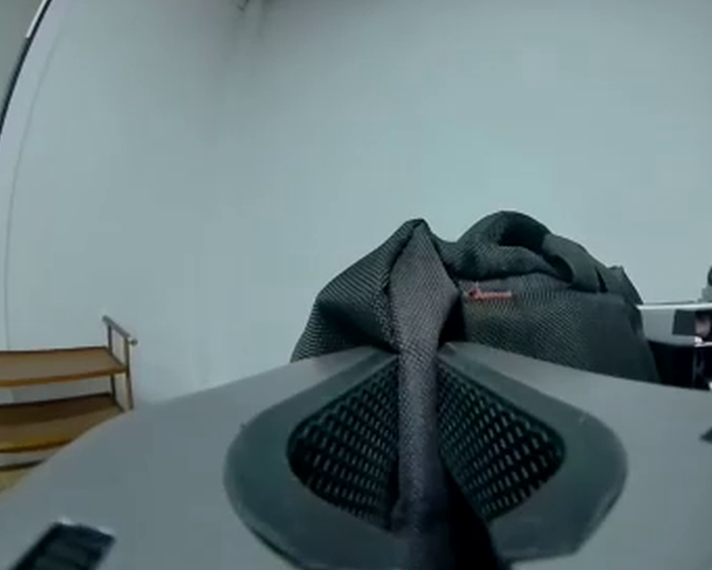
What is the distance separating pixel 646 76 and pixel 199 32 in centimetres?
213.6

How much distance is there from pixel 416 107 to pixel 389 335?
3.919ft

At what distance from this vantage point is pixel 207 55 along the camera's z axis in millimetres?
1401

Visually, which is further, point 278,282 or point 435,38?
point 278,282

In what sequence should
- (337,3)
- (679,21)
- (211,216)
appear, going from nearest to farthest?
1. (679,21)
2. (337,3)
3. (211,216)

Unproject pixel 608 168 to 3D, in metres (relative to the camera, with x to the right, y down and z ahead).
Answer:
(0.804, -0.330, 0.751)

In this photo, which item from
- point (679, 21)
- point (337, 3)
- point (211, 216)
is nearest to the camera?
point (679, 21)

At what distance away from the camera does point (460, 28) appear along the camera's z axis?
913mm

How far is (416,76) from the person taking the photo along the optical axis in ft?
3.410

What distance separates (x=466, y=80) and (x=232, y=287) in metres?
1.459

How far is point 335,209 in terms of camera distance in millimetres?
1286

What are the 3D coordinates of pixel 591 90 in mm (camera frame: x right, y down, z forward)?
(790, -616, 723)

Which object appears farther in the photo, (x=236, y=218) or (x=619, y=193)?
(x=236, y=218)

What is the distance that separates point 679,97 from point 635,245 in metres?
0.553

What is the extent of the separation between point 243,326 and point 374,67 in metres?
1.377

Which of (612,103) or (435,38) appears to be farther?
(435,38)

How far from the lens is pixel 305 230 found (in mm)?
1372

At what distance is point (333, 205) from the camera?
1.290 metres

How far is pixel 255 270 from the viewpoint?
1.542 metres

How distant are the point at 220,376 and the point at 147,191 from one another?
39.94 inches

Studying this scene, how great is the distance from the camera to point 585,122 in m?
0.759

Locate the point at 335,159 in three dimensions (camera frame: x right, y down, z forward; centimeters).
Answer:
(-10.2, -52.1, 126.6)

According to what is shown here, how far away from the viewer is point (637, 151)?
69.0cm
